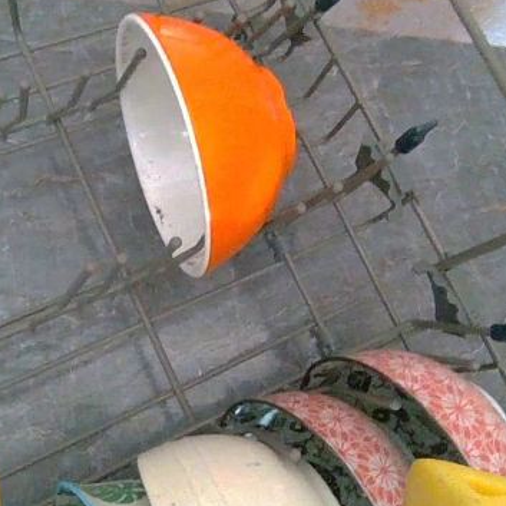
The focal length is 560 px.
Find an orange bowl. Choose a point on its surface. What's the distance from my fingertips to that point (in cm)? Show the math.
Where the fingertips would meet: pixel (202, 487), depth ≈ 9.3 cm
Orange bowl: pixel (231, 115), depth ≈ 21.1 cm
Ahead = object depth - fingertip depth = 21.1 - 9.3 = 11.8 cm
Right of the fingertips ≈ 1.1 cm
Down from the fingertips ≈ -9.6 cm
Straight-line distance = √(ahead² + right² + down²) = √(11.8² + 1.1² + (-9.6)²) = 15.3 cm
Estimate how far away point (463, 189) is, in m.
0.404
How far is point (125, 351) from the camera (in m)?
0.326
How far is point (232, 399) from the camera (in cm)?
33.2
